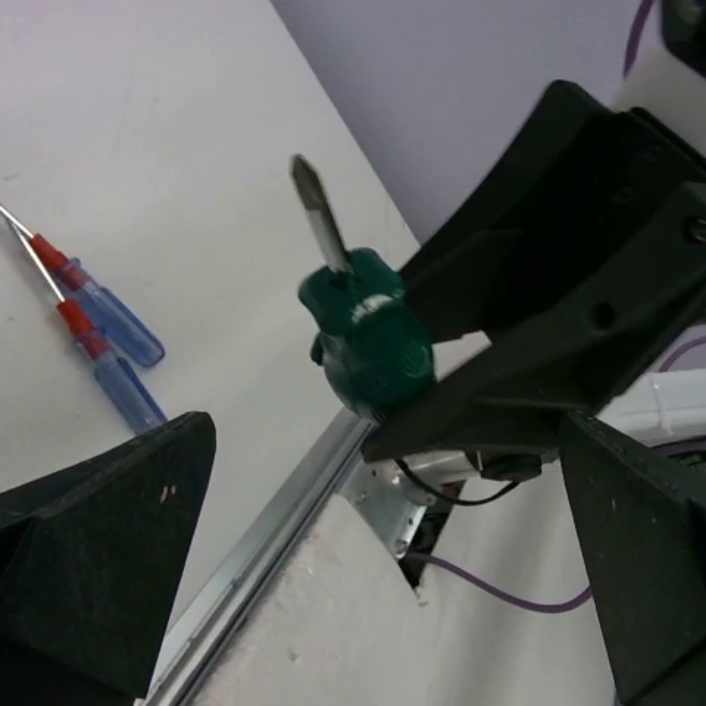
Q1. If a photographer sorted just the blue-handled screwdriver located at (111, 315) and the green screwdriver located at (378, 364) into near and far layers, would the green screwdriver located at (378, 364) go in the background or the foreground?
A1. the foreground

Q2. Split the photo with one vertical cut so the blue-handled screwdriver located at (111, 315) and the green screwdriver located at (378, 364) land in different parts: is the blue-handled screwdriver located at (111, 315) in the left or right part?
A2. left

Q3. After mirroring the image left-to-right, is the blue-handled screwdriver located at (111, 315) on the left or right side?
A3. right

